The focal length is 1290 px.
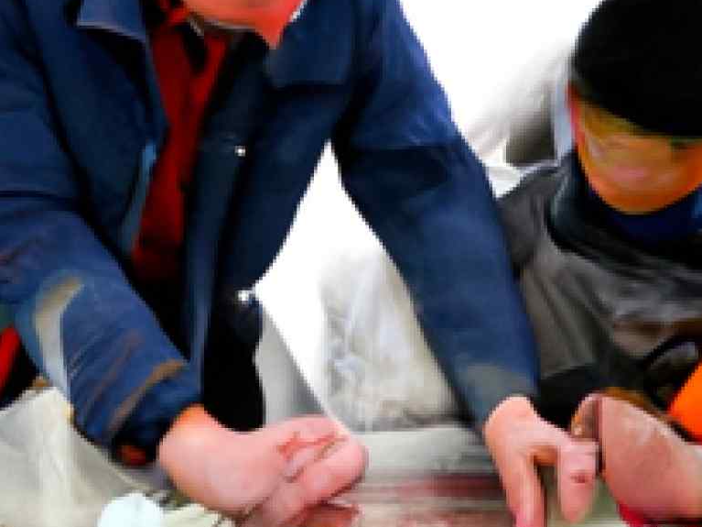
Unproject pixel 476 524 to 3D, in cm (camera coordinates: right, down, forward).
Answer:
(8, 17, 81)

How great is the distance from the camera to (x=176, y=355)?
796 millimetres

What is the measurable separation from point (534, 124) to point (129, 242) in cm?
35

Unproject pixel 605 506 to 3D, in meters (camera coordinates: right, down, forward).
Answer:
(0.17, 0.16, 0.84)

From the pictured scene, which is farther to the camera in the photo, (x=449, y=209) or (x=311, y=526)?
(x=449, y=209)

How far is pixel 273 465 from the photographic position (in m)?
0.79

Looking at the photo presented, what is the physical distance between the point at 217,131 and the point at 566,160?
0.89 ft

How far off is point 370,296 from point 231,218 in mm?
146

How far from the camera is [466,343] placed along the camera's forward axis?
36.5 inches

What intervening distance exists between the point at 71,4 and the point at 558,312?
40cm

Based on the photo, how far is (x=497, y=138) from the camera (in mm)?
1104

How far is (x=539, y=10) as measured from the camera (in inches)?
52.2

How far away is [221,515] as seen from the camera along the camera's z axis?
791 mm

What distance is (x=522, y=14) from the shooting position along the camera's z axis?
133 cm

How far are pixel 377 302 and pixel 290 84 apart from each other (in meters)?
0.22

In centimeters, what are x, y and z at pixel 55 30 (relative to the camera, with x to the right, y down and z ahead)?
(-18, -14, 83)

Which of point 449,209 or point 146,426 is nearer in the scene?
point 146,426

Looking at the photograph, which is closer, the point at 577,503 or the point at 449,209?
the point at 577,503

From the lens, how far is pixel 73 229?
32.7 inches

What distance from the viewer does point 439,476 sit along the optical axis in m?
0.89

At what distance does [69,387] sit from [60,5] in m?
0.23
